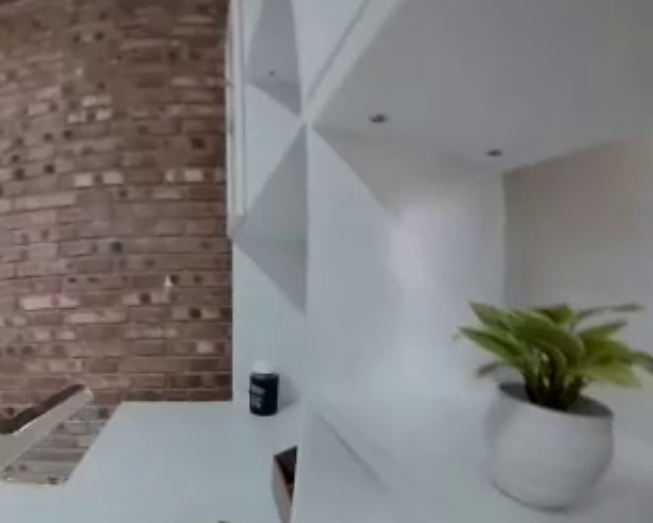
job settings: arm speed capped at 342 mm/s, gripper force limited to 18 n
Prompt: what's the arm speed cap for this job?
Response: the arm speed is capped at 342 mm/s.

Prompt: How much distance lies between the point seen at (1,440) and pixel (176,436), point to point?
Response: Approximately 576 mm

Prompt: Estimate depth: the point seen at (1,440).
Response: Approximately 115 mm

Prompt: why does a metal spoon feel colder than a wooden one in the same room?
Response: metal conducts heat away from your hand faster than wood does, so it feels colder even at the same temperature.

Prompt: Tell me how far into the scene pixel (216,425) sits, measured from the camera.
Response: Approximately 689 mm

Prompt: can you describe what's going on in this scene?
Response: it's an indoor view of white built-in shelving with a potted leafy plant in one of the openings. a small dark container with a white lid stands on a pale surface further back, and there's a brick wall on the left.

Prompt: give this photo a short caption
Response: potted plant on white shelving

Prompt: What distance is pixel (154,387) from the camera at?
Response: Approximately 905 mm

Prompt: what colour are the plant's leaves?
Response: green

